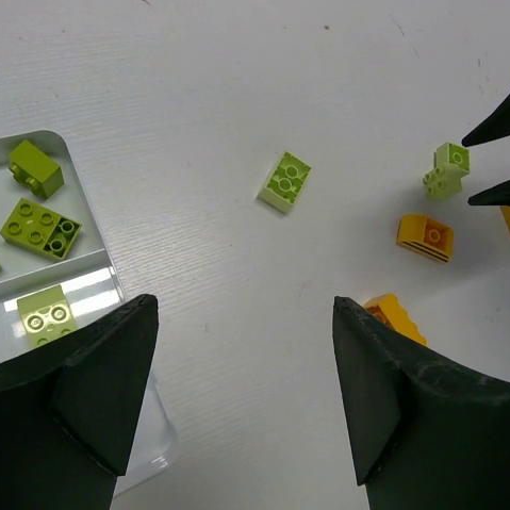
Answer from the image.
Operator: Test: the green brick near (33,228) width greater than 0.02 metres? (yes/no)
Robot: Yes
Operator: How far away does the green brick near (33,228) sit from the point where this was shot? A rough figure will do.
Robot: That's 31 centimetres.
